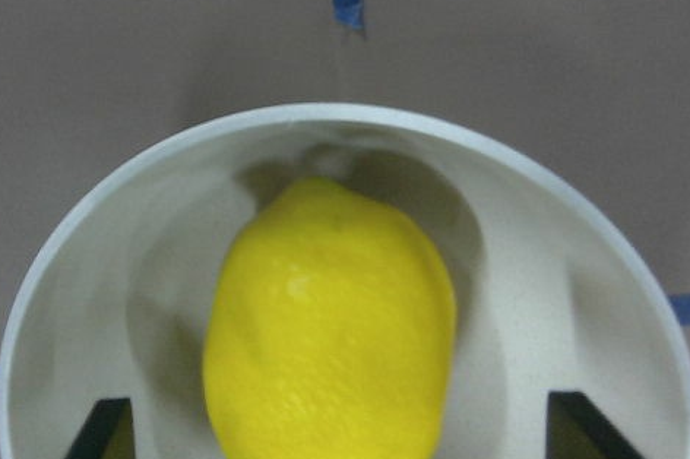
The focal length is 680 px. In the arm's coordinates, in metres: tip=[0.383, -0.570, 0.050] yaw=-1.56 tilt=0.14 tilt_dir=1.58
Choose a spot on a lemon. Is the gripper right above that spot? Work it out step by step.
Lemon: pixel (328, 350)
Going straight down, the gripper lands at: (335, 409)
Offset right in the picture ≈ -0.001 m
Offset up in the picture ≈ 0.018 m
Picture right, in the arm's axes = (cos(yaw), sin(yaw)) = (cos(-1.56), sin(-1.56)) = (0.011, -1.000)
Picture up, in the arm's axes = (-sin(yaw), cos(yaw)) = (1.000, 0.011)
Move = offset right × picture right + offset up × picture up = -0.001 × (0.011, -1.000) + 0.018 × (1.000, 0.011) = (0.018, 0.001) m
Target = tip + move = (0.383, -0.570) + (0.018, 0.001) = (0.401, -0.569) m
Length of the move = √(0.018² + 0.001²) = 0.018 m
Lined up (within 0.02 m)? 0.018 < 0.02, so yes
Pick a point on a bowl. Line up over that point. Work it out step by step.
Bowl: pixel (108, 240)
Going straight down, the gripper lands at: (335, 409)
Offset right in the picture ≈ -0.054 m
Offset up in the picture ≈ 0.041 m
Picture right, in the arm's axes = (cos(yaw), sin(yaw)) = (cos(-1.56), sin(-1.56)) = (0.011, -1.000)
Picture up, in the arm's axes = (-sin(yaw), cos(yaw)) = (1.000, 0.011)
Move = offset right × picture right + offset up × picture up = -0.054 × (0.011, -1.000) + 0.041 × (1.000, 0.011) = (0.040, 0.054) m
Target = tip + move = (0.383, -0.570) + (0.040, 0.054) = (0.423, -0.516) m
Length of the move = √(0.040² + 0.054²) = 0.067 m
Lined up before moving (within 0.02 m)? 0.067 ≥ 0.02, so no
